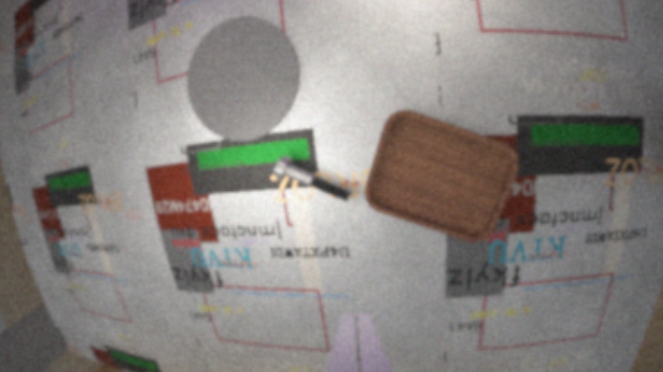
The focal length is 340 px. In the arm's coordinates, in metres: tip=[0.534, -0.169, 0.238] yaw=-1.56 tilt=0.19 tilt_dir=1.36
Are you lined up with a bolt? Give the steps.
Bolt: at (308, 177)
Where the gripper would land: (387, 197)
Gap right in the image ≈ -0.060 m
Gap up in the image ≈ 0.016 m
Image right, in the arm's axes = (cos(yaw), sin(yaw)) = (cos(-1.56), sin(-1.56)) = (0.011, -1.000)
Image up, in the arm's axes = (-sin(yaw), cos(yaw)) = (1.000, 0.011)
Move = gap right × image right + gap up × image up = -0.060 × (0.011, -1.000) + 0.016 × (1.000, 0.011) = (0.015, 0.060) m
Target = tip + move = (0.534, -0.169) + (0.015, 0.060) = (0.549, -0.109) m
Length of the move = √(0.015² + 0.060²) = 0.062 m
Lined up (within 0.02 m)? 0.062 ≥ 0.02, so no
